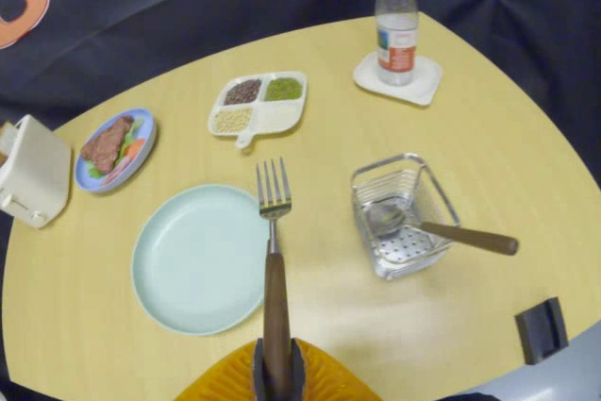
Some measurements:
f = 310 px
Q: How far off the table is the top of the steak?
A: 4.7 cm
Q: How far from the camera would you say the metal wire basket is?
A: 29.8 cm
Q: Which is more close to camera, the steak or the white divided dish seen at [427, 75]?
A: the white divided dish
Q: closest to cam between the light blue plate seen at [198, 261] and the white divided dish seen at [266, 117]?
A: the light blue plate
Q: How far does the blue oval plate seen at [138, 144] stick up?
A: 3.4 cm
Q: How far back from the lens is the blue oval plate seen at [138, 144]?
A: 49.8 cm
